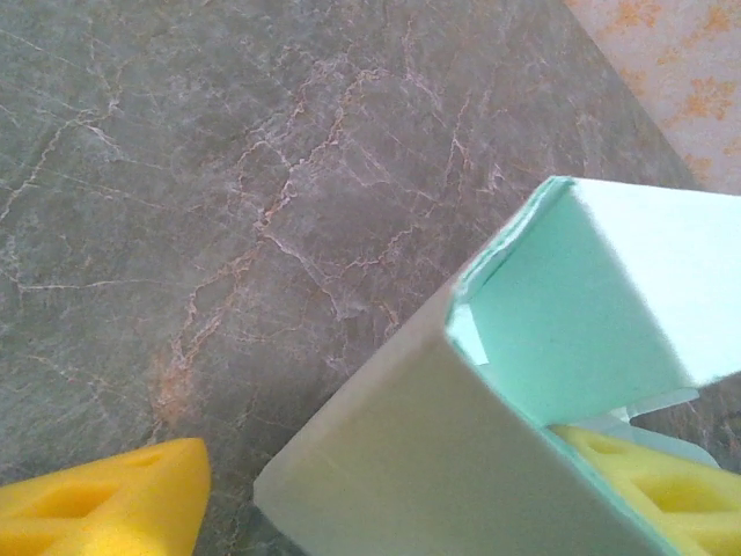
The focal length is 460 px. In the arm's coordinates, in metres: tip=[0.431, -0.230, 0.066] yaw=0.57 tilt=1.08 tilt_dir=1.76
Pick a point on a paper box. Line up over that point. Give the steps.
Paper box: at (556, 382)
Spot straight below the gripper: (272, 471)
Gap right in the picture: about 0.014 m
Gap up in the picture: about 0.007 m
Picture right, in the arm's axes = (cos(yaw), sin(yaw)) = (cos(0.57), sin(0.57)) = (0.842, 0.540)
Picture up, in the arm's axes = (-sin(yaw), cos(yaw)) = (-0.540, 0.842)
Move = gap right * picture right + gap up * picture up = 0.014 * (0.842, 0.540) + 0.007 * (-0.540, 0.842) = (0.008, 0.013) m
Target = tip + move = (0.431, -0.230) + (0.008, 0.013) = (0.439, -0.217) m
Distance to move = sqrt(0.008^2 + 0.013^2) = 0.015 m
Already lined up (within 0.02 m)? 0.015 < 0.02, so yes
